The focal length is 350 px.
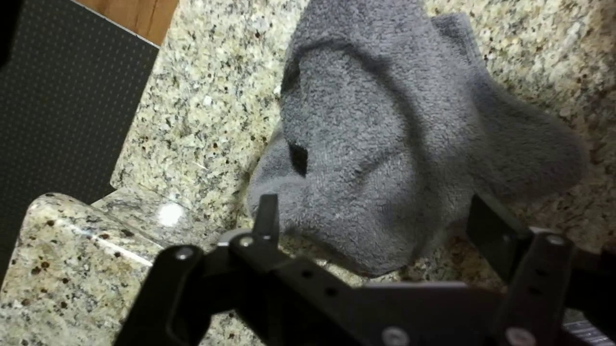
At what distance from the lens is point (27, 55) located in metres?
1.23

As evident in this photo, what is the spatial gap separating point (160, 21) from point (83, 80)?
357mm

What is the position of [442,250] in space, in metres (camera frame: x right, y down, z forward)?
(0.145, 0.084, 0.388)

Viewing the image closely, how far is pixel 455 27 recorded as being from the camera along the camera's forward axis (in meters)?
0.31

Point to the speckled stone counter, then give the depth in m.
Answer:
(187,115), 0.367 m

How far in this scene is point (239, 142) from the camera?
37.1 centimetres

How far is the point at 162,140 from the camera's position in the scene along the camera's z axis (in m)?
0.38

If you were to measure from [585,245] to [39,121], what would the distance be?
5.243 ft

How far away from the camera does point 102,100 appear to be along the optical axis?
125.2 cm

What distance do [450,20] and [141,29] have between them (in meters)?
1.16

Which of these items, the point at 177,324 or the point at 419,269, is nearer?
the point at 177,324

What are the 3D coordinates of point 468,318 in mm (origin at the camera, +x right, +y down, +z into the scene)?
(38, 35, 85)

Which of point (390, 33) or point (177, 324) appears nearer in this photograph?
point (177, 324)

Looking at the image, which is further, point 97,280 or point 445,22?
point 445,22

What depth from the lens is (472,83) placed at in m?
0.31

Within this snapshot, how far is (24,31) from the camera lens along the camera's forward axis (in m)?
1.21

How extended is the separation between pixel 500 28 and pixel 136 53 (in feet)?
3.91

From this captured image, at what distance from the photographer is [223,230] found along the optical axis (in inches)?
15.53
